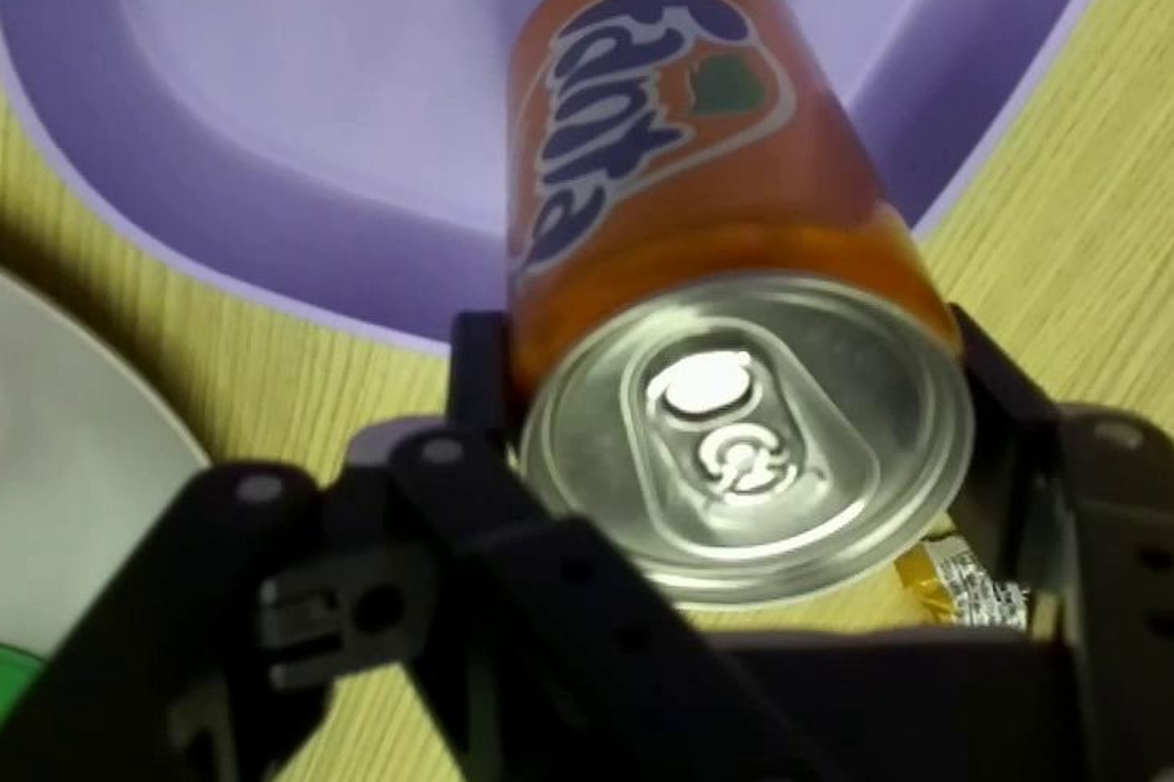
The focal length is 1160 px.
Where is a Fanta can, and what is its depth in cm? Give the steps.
Pixel: (742, 391)
Opposite edges: (510, 295), (917, 256)
Size in the image = sqrt((917 - 510)^2 + (295 - 256)^2) = 409 px
True size: about 5.1 cm
Depth = focal length * true size / size in the image = 1160 * 5.1 / 409 = 14.5 cm
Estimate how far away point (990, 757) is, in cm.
8.2
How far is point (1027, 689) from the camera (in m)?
0.09
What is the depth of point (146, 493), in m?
0.29
